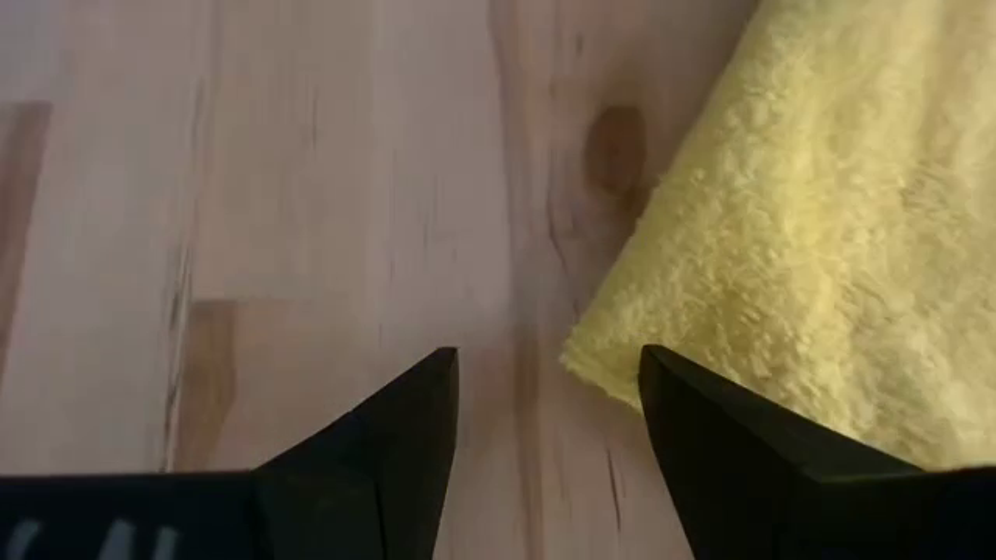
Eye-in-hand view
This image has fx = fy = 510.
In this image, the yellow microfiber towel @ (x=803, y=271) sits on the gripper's right.
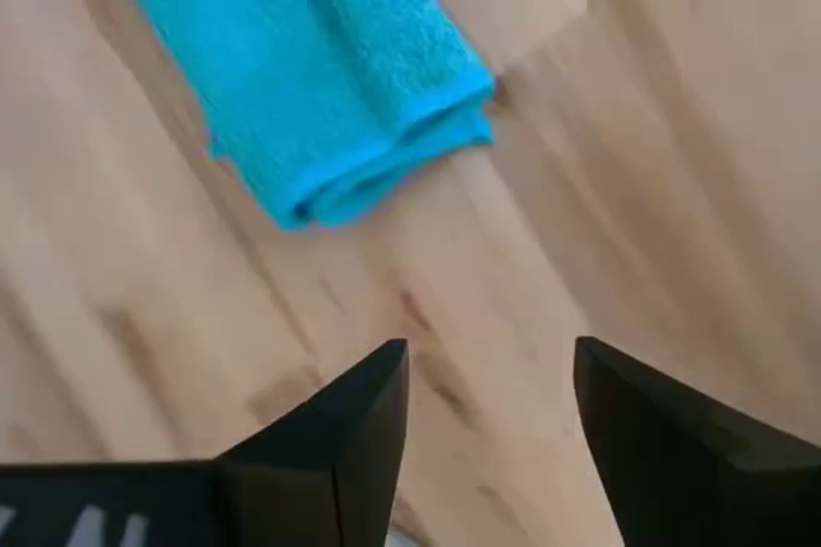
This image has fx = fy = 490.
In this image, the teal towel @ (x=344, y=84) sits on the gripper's left.
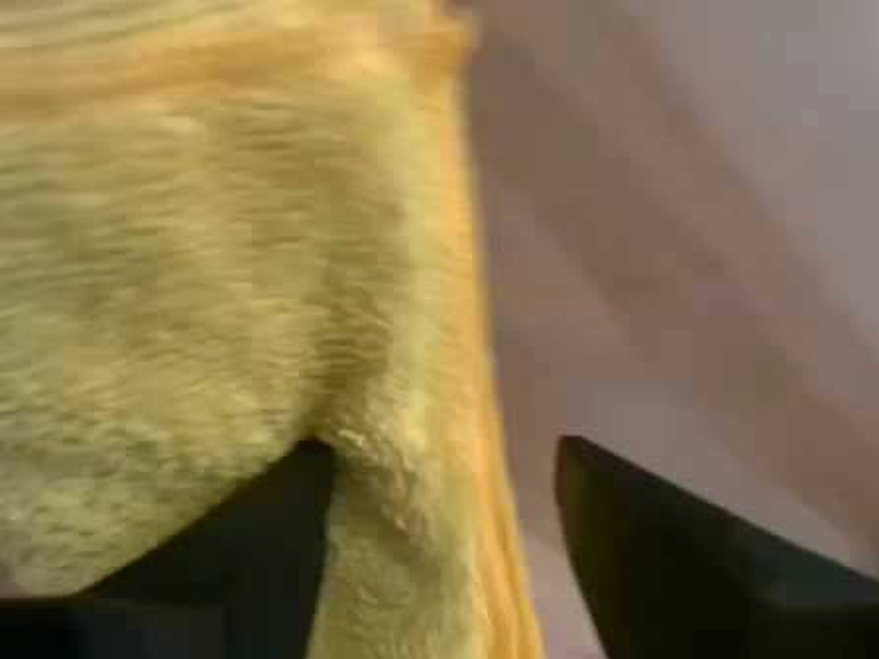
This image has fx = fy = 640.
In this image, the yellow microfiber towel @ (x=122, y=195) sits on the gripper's left.
